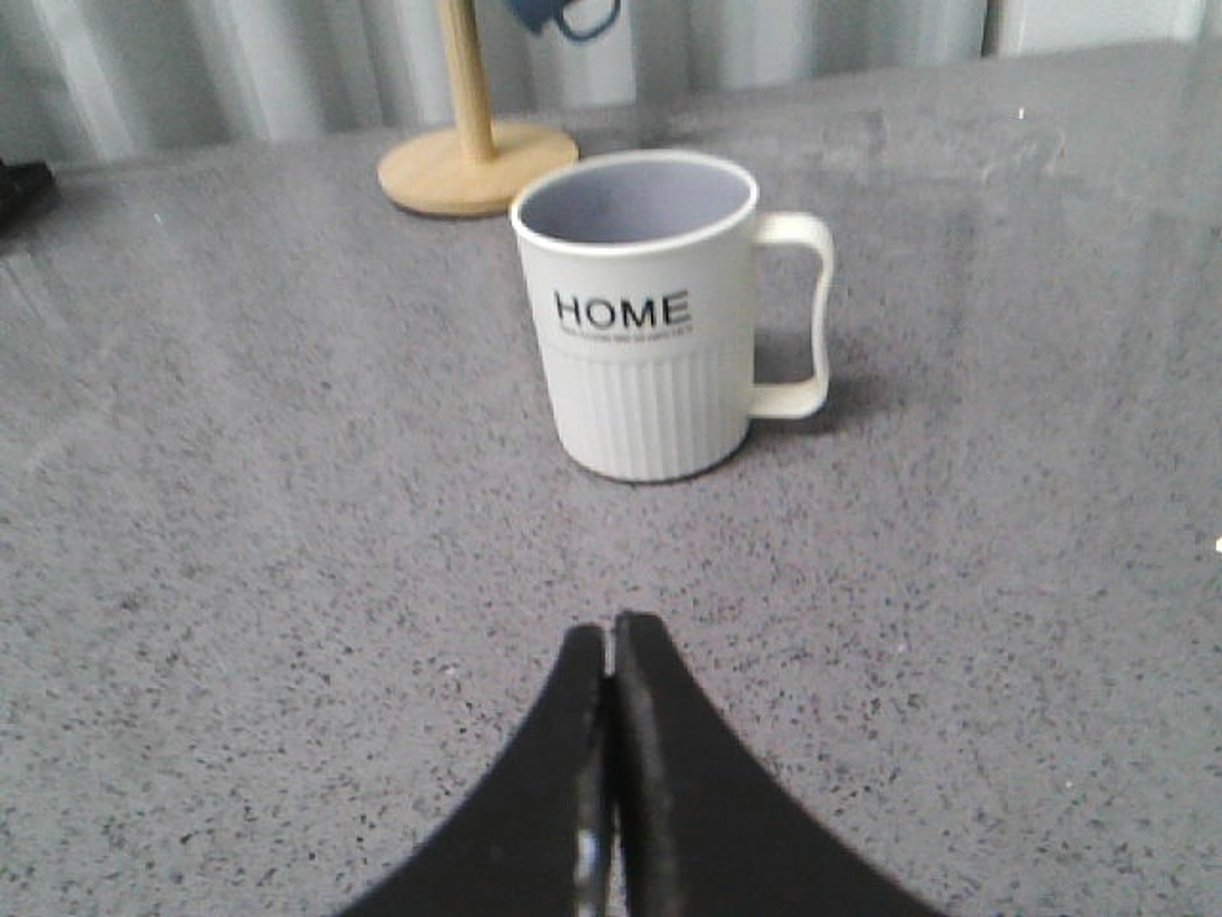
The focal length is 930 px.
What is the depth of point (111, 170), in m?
0.67
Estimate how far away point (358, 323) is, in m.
0.44
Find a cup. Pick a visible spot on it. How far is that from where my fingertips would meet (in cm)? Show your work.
Where the fingertips would meet: at (624, 693), depth: about 11.7 cm
Cup: at (663, 392), depth: about 29.6 cm
Ahead = object depth - fingertip depth = 29.6 - 11.7 = 17.9 cm
Right of the fingertips: about 1.4 cm
Down from the fingertips: about -4.7 cm
Straight-line distance = sqrt(ahead^2 + right^2 + down^2) = sqrt(17.9^2 + 1.4^2 + (-4.7)^2) = 18.6 cm
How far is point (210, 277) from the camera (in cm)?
50.4
